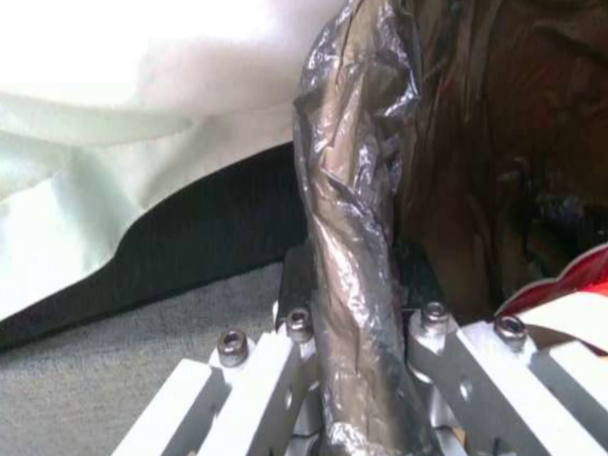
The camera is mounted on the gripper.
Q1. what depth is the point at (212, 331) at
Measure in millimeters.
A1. 265

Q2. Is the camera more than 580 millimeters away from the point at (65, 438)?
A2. No.

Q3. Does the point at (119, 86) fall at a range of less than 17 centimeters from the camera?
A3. Yes.

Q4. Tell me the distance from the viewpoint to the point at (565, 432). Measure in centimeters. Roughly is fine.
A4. 6

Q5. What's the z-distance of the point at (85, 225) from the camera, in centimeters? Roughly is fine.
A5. 16

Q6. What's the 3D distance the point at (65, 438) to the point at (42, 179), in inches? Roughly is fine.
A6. 9

